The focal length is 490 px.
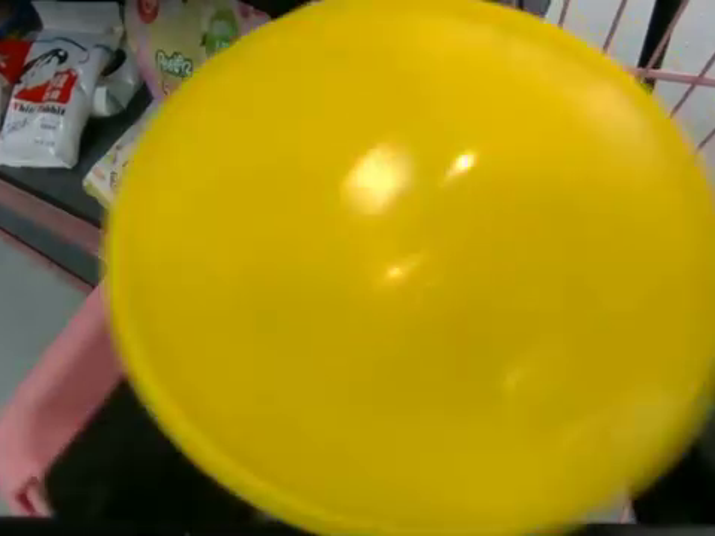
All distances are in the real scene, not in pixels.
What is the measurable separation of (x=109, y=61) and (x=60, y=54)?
0.062 metres

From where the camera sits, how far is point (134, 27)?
36.7 centimetres

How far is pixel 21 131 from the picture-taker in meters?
0.574

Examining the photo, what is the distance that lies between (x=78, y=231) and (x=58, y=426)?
1.456 ft

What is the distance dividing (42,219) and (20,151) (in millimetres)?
83

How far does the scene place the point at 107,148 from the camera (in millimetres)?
565

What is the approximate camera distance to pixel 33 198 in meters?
0.560

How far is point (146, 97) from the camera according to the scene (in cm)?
59.4

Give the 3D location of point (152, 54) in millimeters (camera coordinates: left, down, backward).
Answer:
(147, -153, -354)

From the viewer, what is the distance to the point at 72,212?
0.532 meters

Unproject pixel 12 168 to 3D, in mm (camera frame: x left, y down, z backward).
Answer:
(410, -118, -590)

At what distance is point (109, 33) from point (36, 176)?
18.8 cm

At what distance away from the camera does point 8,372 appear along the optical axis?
1.108 metres

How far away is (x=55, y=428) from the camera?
0.519ft

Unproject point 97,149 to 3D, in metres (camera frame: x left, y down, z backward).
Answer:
(0.297, -0.135, -0.564)

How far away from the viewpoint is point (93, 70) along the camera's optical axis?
0.561 meters
